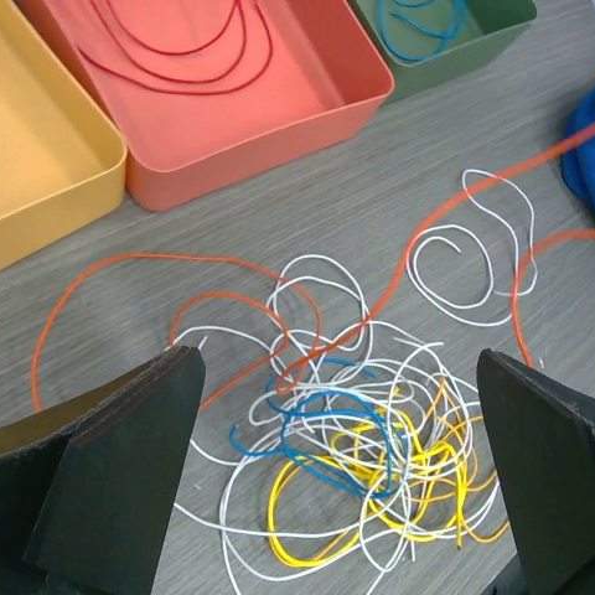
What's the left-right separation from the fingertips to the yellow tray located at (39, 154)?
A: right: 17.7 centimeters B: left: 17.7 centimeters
B
